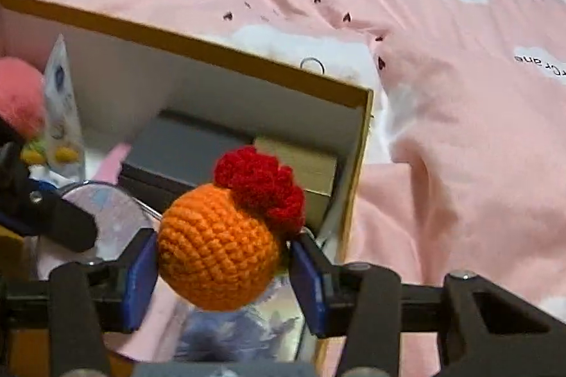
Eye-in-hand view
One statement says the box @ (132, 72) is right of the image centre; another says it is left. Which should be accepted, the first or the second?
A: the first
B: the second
B: the second

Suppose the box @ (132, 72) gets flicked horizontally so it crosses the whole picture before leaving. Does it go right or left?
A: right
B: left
A: right

